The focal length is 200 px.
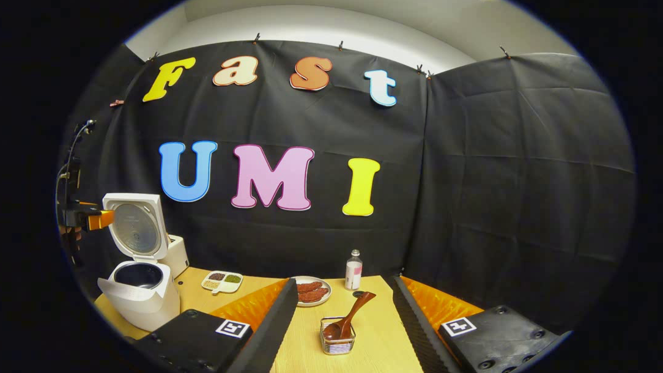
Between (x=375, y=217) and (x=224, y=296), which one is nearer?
(x=224, y=296)

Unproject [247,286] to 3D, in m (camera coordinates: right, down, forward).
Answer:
(-0.335, 0.431, 0.617)

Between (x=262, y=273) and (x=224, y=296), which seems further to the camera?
(x=262, y=273)

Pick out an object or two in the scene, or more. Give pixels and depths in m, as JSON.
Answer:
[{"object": "small bottle", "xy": [353, 270], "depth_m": 0.655}, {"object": "divided dish", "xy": [223, 280], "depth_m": 0.601}]

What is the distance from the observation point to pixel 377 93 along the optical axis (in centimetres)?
96.7

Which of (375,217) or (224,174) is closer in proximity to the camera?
(224,174)

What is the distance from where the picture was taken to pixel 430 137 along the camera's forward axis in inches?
40.54

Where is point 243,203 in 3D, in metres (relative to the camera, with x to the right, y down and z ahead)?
(-0.386, 0.079, 0.794)

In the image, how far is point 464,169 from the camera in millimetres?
801

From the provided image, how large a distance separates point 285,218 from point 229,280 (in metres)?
0.399

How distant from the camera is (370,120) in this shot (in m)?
0.960

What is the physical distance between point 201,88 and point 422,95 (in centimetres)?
130.8

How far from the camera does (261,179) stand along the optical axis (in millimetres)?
809

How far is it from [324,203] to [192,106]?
865mm

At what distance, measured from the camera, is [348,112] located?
923mm

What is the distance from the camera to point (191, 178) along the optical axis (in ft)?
2.374

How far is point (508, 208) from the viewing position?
0.557 m

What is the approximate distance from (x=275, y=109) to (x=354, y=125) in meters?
0.392
